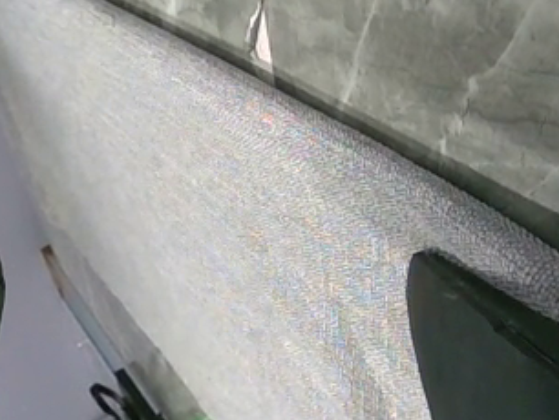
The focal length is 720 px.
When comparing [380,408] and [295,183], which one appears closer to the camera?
[295,183]

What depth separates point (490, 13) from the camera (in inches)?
4.23

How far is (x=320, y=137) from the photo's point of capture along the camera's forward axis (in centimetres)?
16.1

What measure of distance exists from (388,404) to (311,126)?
0.086 meters

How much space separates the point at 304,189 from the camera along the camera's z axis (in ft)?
0.593

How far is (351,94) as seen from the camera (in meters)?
0.148

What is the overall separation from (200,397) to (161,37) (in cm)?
26.6

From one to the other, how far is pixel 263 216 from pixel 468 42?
0.109 meters

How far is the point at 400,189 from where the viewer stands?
14.4cm

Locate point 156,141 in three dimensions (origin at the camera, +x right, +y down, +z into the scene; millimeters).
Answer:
(-47, -26, 268)

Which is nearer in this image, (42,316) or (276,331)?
(276,331)

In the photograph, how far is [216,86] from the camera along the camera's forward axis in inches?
7.76

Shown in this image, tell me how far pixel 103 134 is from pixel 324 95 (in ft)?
0.650

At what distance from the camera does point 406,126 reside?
0.453 feet

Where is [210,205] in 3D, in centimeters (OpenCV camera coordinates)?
(-2.4, -0.2, 25.0)

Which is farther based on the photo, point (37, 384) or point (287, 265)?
point (37, 384)

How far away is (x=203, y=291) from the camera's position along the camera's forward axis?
1.015 ft
